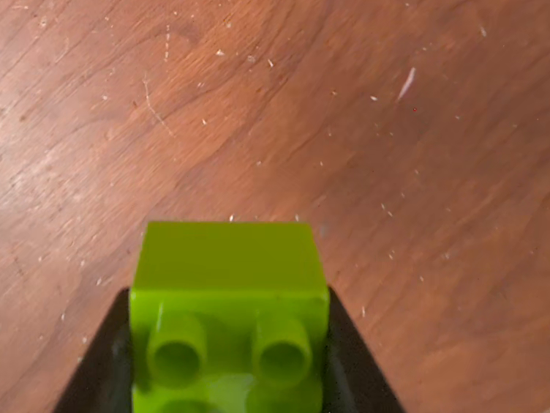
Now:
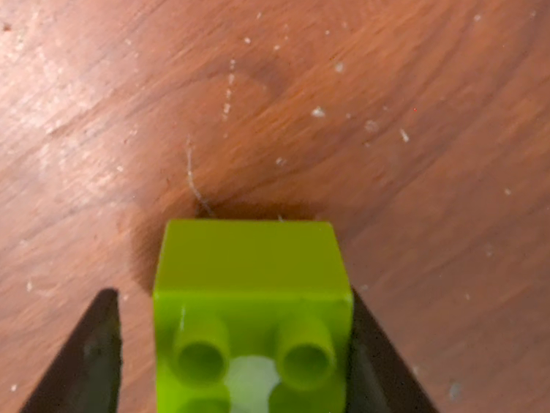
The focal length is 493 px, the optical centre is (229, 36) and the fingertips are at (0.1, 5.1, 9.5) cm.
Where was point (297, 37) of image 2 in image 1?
[203, 9]
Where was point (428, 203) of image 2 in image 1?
[289, 104]
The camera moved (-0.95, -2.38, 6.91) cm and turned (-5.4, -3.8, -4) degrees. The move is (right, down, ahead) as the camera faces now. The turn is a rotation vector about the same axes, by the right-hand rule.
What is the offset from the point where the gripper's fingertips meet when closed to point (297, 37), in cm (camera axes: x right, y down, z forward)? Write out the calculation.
Match in image 1: (203, 9)
Lens distortion: small
Without the rotation = (203, 9) rotated by (5.4, 3.8, 4) degrees = (239, -39)
Shift in y = -39 - 37 = -76 px
Pixels from centre = -39 - 36 = -75 px
Depth = (focal length × move down - pixels from centre × move ahead) / shift = (493 × (-2.38) - (-75) × 6.91) / (-76) = (-1173.34 - (-518.25)) / (-76) = -655.09 / (-76) = 8.6 cm
Right of the camera = (x - centre x) × depth / focal length = (297 - 229) × 8.6 / 493 = 1.2 cm
Down from the camera = (y - centre y) × depth / focal length = (37 - 36) × 8.6 / 493 = 0.0 cm
From the fingertips = (right, down, depth) - fingertips = (1.2, 0.0, 8.6) - (0.1, 5.1, 9.5) = (1.1, -5.1, -0.9) cm
Is that point where the fingertips would close? no
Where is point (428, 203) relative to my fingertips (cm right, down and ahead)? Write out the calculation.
Match in image 1: (289, 104)
Lens distortion: small
Without the rotation = (289, 104) rotated by (5.4, 3.8, 4) degrees = (319, 63)
Shift in y = 63 - 203 = -140 px
Pixels from centre = 63 - 36 = 27 px
Depth = (focal length × move down - pixels from centre × move ahead) / shift = (493 × (-2.38) - 27 × 6.91) / (-140) = (-1173.34 - 186.57) / (-140) = -1359.91 / (-140) = 9.7 cm
Right of the camera ≈ 3.9 cm
Down from the camera ≈ 3.1 cm
From the fingertips = (right, down, depth) - fingertips = (3.9, 3.1, 9.7) - (0.1, 5.1, 9.5) = (3.8, -2.0, 0.2) cm
Is that point where the fingertips would close? maybe
